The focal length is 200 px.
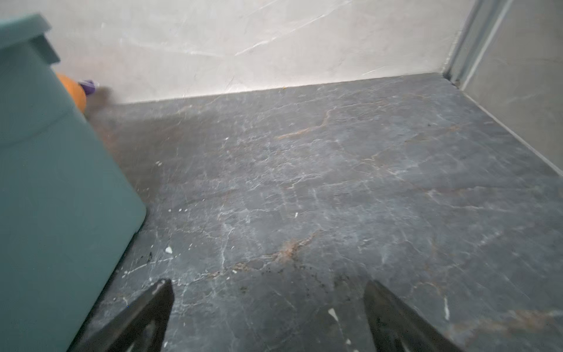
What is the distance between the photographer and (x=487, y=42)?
33.5cm

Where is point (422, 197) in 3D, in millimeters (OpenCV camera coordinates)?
(153, 20, 198)

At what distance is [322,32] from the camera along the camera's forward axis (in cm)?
37.1

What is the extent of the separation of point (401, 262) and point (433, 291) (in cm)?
2.4

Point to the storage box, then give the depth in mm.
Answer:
(60,182), 146 mm

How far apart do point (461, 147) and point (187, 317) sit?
333 mm

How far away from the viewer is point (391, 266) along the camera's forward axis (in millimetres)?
161

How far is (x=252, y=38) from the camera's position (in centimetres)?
39.0

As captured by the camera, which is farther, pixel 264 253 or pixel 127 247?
pixel 127 247

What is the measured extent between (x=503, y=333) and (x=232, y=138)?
31.9cm

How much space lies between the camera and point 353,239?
180 millimetres

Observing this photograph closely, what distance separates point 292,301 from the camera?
0.15 m

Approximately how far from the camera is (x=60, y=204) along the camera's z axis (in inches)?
5.79

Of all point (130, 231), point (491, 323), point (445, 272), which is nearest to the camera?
point (491, 323)

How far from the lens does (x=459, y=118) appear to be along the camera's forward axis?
10.61 inches

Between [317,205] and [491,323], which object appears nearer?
[491,323]

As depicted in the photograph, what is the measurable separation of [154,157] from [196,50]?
0.802 feet

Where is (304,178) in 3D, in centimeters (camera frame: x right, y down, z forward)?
(4.0, 0.3, 23.8)
